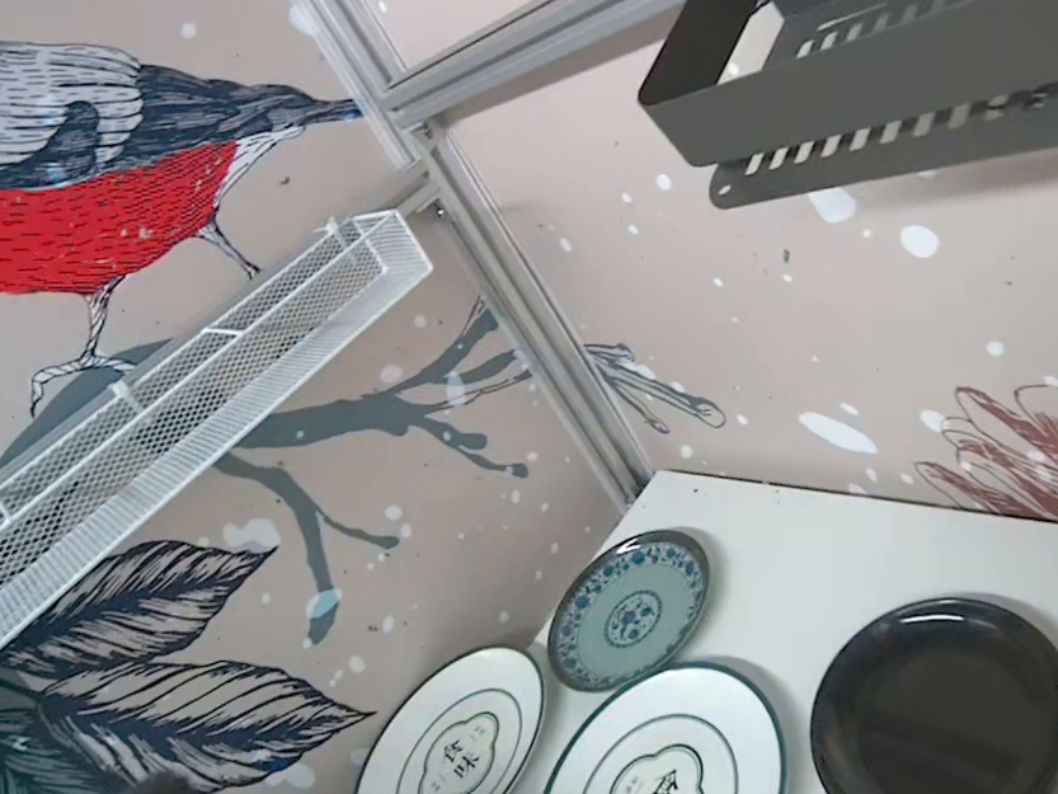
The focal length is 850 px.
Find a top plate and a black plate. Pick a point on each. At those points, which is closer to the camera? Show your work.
Top plate: at (631, 606), depth ≈ 71.8 cm
Black plate: at (945, 701), depth ≈ 50.8 cm
Compare the depths: 50.8 < 71.8
Closer: black plate
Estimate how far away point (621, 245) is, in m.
0.713
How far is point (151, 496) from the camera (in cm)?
54.4
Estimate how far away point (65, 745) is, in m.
0.591
